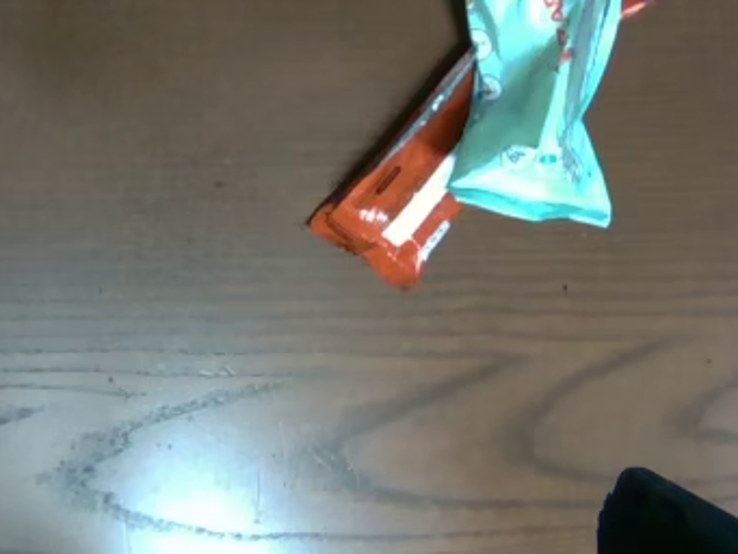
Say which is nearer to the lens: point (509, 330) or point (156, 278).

point (156, 278)

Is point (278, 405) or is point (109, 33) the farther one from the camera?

point (278, 405)

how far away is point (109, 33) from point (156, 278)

~10.1 cm

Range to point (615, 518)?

~10.0 cm

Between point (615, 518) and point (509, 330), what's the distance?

~24.9 cm

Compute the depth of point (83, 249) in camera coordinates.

~27.4 cm

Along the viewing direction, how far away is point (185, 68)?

~27.7 cm

